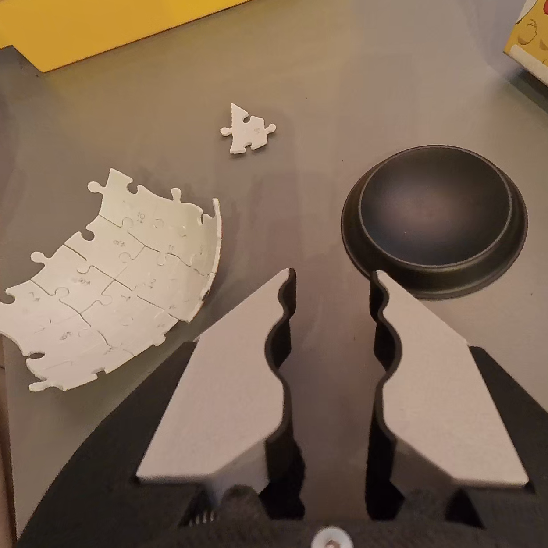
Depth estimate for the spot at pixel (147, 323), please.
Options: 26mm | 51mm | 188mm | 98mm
188mm
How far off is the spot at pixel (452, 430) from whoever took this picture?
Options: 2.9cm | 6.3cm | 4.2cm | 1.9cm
6.3cm
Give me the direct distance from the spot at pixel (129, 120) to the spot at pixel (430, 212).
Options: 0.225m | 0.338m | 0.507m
0.225m
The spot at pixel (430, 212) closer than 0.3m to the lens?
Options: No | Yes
Yes
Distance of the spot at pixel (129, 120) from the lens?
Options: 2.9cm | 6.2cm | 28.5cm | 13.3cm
28.5cm
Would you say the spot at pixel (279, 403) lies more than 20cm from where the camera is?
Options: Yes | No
No
